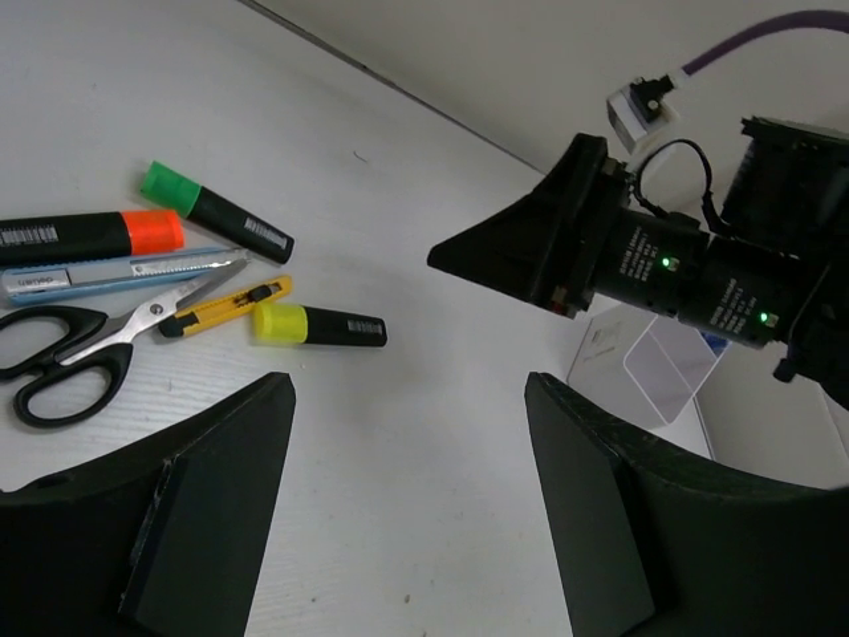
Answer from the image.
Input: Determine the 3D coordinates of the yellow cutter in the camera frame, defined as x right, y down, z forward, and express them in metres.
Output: -0.139, -0.007, 0.325
